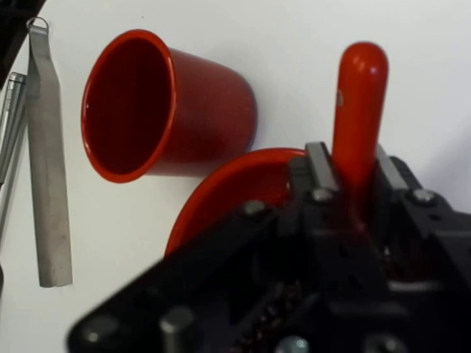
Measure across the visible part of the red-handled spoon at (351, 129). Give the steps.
True size ~ 1.3 cm
Edges: (333, 128), (378, 132)
Apparent size = sqrt((378 - 333)**2 + (132 - 128)**2) = 45 px
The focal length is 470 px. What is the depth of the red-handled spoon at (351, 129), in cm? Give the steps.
Depth = focal length * true size / apparent size = 470 * 1.3 / 45 = 13.6 cm
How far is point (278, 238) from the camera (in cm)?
11.7
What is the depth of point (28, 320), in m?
0.490
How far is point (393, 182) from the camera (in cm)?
13.9
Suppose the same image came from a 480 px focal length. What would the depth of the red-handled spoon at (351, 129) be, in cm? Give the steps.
Depth = focal length * true size / apparent size = 480 * 1.3 / 45 = 13.9 cm
